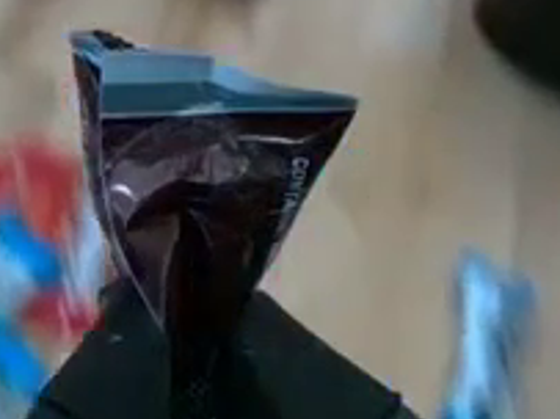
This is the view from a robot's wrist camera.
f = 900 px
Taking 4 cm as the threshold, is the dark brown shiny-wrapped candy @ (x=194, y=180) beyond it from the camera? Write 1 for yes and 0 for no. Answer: 1
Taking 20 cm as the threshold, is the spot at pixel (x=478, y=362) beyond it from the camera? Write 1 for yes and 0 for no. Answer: 1
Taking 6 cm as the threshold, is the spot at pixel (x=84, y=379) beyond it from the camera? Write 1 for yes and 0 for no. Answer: 1
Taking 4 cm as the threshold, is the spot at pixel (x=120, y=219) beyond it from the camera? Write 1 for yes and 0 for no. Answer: 1
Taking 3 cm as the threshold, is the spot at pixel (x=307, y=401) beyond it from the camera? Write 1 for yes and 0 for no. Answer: 1
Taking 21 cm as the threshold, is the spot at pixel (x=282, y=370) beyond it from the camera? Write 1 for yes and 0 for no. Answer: 0
